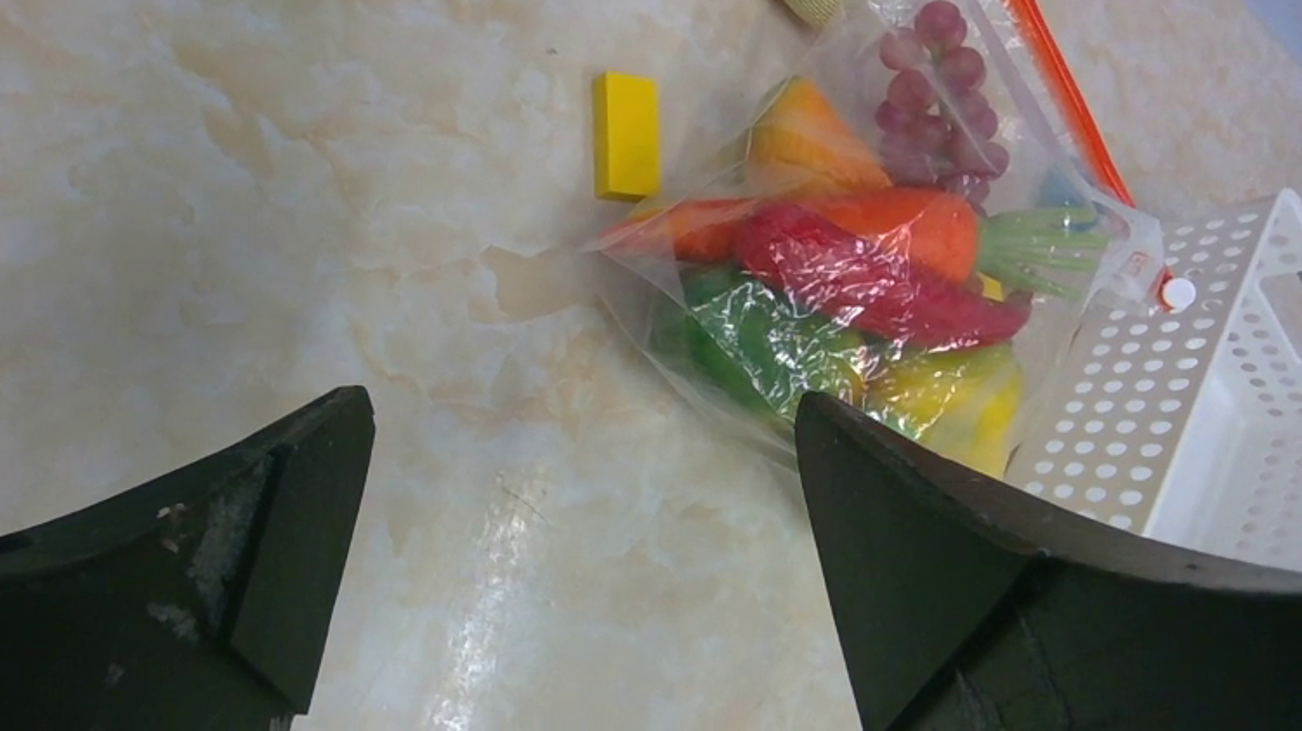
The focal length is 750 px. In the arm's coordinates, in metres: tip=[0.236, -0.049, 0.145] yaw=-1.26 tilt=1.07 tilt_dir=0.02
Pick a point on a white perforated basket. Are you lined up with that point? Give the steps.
White perforated basket: pixel (1162, 448)
Going straight down, the gripper lands at: (401, 411)
Gap right in the picture ≈ 0.346 m
Gap up in the picture ≈ -0.018 m
Picture right, in the arm's axes = (cos(yaw), sin(yaw)) = (cos(-1.26), sin(-1.26)) = (0.306, -0.952)
Picture up, in the arm's axes = (-sin(yaw), cos(yaw)) = (0.952, 0.306)
Move = gap right · picture right + gap up · picture up = 0.346 · (0.306, -0.952) + (-0.018) · (0.952, 0.306) = (0.089, -0.335) m
Goal = tip + move = (0.236, -0.049) + (0.089, -0.335) = (0.325, -0.384) m
Length of the move = √(0.089² + (-0.335)²) = 0.347 m
Lined up (within 0.02 m)? 0.347 ≥ 0.02, so no
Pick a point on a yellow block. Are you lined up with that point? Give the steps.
Yellow block: pixel (624, 96)
Going straight down, the gripper lands at: (401, 411)
Gap right in the picture ≈ 0.084 m
Gap up in the picture ≈ 0.128 m
Picture right, in the arm's axes = (cos(yaw), sin(yaw)) = (cos(-1.26), sin(-1.26)) = (0.306, -0.952)
Picture up, in the arm's axes = (-sin(yaw), cos(yaw)) = (0.952, 0.306)
Move = gap right · picture right + gap up · picture up = 0.084 · (0.306, -0.952) + 0.128 · (0.952, 0.306) = (0.148, -0.041) m
Goal = tip + move = (0.236, -0.049) + (0.148, -0.041) = (0.384, -0.090) m
Length of the move = √(0.148² + (-0.041)²) = 0.154 m
Lined up (within 0.02 m)? 0.154 ≥ 0.02, so no
